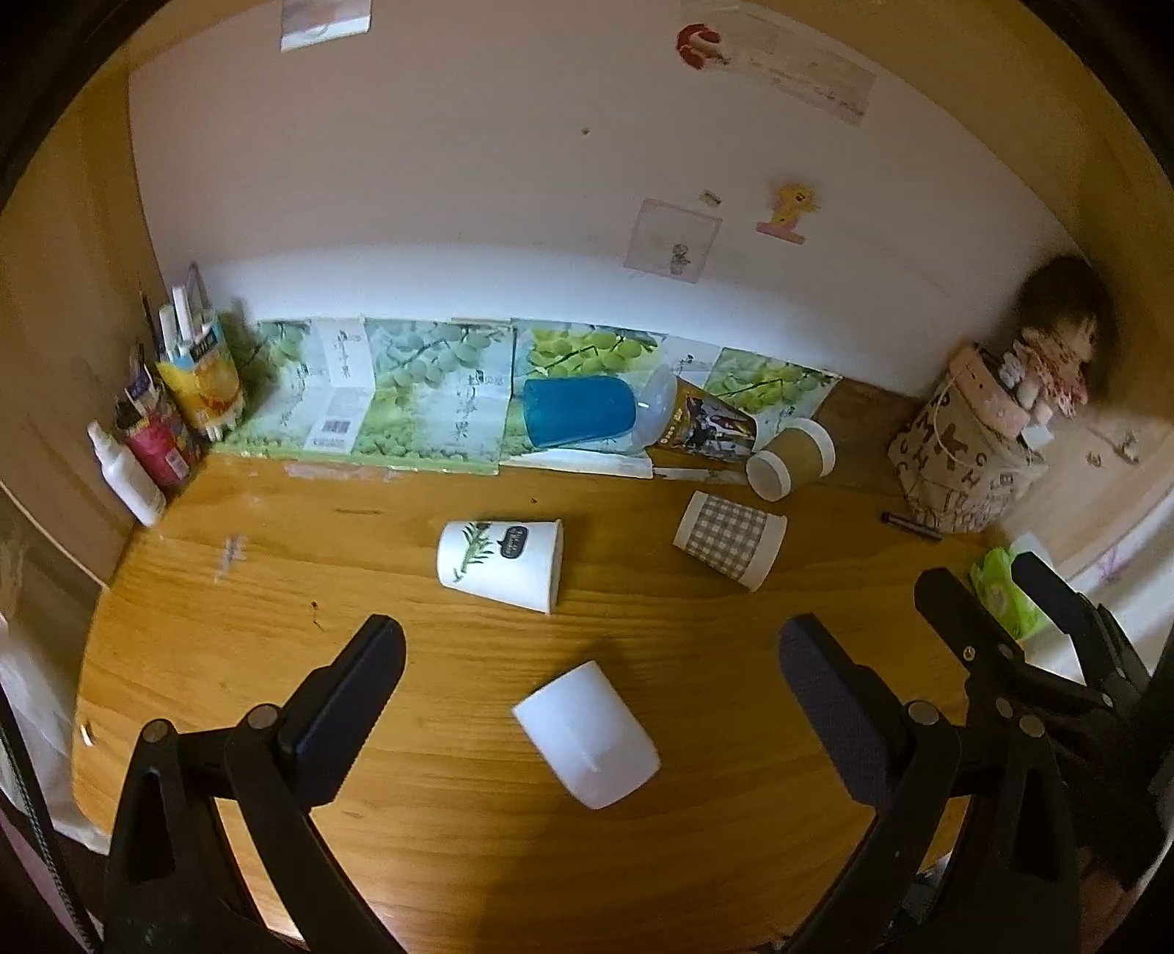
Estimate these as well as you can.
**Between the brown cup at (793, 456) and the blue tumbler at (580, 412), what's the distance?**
I get 217 mm.

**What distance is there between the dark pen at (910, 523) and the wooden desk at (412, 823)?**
Around 606 mm.

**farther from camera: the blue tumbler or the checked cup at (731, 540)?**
The blue tumbler sits farther back.

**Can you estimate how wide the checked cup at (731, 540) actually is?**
Probably around 59 mm.

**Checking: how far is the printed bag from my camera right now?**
379 mm, roughly.

